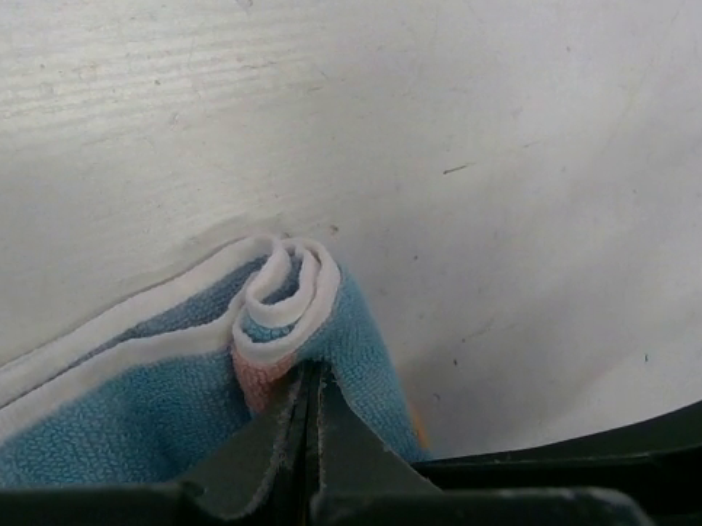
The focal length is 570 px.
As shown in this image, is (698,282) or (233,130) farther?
(698,282)

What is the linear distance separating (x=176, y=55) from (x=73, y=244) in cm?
5.0

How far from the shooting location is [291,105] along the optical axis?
0.485 feet

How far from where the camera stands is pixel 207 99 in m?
0.137

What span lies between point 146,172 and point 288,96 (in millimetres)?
41

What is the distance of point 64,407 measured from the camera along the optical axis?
4.69 inches

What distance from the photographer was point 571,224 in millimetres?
208

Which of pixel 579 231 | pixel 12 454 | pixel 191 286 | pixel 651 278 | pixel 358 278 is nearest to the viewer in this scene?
pixel 12 454

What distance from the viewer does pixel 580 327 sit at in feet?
0.716

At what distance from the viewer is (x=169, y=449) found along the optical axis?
13.1 cm

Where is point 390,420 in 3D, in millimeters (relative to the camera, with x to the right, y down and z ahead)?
(11, 43, 155)

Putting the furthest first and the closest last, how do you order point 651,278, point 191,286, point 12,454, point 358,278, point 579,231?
point 651,278 > point 579,231 > point 358,278 > point 191,286 > point 12,454

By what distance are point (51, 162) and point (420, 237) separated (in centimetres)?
10.2

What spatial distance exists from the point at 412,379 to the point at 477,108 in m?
0.088

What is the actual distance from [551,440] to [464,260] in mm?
88

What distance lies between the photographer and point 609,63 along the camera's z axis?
20.7 centimetres

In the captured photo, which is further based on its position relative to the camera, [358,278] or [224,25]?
[358,278]

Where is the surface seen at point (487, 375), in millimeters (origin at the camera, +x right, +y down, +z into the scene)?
(47, 39, 196)

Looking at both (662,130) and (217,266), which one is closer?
(217,266)

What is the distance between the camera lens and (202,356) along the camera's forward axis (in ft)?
0.432

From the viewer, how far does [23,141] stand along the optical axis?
119mm

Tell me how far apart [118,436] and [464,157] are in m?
0.125

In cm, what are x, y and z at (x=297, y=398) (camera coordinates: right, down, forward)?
(-1.1, 2.8, 11.5)
